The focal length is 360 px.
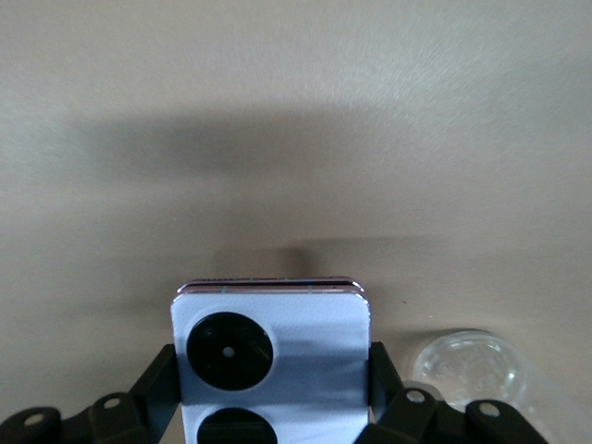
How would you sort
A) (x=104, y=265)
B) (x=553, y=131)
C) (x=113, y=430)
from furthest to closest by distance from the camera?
(x=104, y=265)
(x=553, y=131)
(x=113, y=430)

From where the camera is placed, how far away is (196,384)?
0.13 meters

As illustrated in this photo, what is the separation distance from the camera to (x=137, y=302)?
0.659 feet

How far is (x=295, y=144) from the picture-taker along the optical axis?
171 millimetres

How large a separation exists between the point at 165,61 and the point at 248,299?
0.387 feet

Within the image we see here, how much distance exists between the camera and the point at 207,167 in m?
0.18

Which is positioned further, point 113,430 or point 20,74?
point 20,74

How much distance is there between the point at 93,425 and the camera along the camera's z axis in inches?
3.86

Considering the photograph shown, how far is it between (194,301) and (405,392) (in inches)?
2.98

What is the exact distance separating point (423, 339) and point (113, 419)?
0.15 meters

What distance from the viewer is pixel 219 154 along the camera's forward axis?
175 mm

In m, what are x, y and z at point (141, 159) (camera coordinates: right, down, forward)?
(-0.079, -0.032, 0.178)

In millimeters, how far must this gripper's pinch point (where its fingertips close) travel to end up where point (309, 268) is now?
47

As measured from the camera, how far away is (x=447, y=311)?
0.19m

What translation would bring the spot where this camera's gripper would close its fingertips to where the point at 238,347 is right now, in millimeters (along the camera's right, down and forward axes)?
(-10, -16, -38)

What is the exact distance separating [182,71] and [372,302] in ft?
0.49

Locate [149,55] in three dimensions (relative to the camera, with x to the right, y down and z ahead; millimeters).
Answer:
(-69, -78, 164)

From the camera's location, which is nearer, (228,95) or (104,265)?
(228,95)

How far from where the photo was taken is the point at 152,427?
0.12 m

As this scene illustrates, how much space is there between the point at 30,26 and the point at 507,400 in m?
0.31

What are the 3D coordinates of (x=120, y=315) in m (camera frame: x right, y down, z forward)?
(-0.102, 0.053, 0.204)

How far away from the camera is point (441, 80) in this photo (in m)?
0.16

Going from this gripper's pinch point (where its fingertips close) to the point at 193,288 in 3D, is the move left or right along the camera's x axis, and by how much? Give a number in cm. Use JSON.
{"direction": "left", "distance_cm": 2.7}

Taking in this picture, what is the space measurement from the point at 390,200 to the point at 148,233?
0.13 meters

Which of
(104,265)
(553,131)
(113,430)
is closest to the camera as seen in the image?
(113,430)

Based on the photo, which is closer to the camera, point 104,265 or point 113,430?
point 113,430

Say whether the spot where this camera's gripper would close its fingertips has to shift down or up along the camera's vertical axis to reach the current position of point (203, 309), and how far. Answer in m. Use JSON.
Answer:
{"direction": "up", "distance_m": 0.030}
